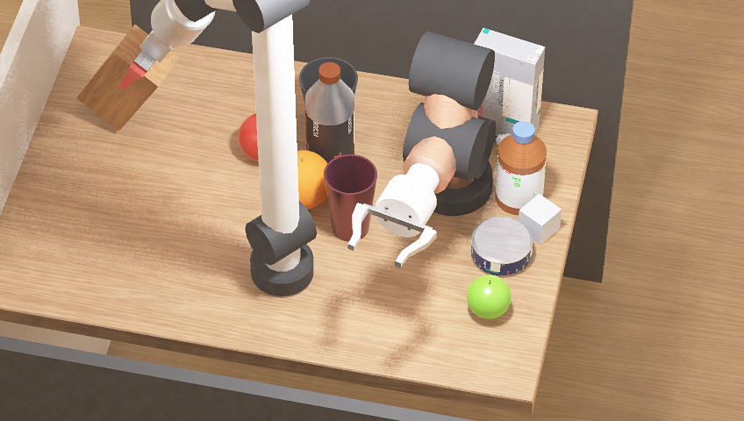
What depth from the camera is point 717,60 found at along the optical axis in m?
5.067

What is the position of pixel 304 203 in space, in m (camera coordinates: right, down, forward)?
(-0.095, -0.009, 3.775)

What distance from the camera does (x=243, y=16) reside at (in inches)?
131.55

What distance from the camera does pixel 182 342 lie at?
3665 mm

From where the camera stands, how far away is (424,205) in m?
3.543

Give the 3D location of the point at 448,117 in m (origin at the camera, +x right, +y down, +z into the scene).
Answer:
(0.103, -0.124, 3.614)

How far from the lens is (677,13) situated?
5147 millimetres

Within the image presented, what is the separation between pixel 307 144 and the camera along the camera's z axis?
3.830 metres

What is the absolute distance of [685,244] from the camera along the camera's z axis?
4.773 metres

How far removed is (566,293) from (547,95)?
45.7 centimetres

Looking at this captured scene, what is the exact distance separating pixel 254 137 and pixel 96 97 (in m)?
0.237

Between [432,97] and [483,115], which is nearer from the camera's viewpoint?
[432,97]

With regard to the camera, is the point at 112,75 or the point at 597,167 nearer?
the point at 112,75

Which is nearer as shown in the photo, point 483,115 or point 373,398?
point 483,115

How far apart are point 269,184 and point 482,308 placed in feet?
1.118

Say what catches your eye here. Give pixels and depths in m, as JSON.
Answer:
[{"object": "block", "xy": [540, 218], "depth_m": 3.752}, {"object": "bottle", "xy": [519, 168], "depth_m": 3.736}]

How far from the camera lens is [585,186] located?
4.535 meters

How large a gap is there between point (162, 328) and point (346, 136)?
0.383 m
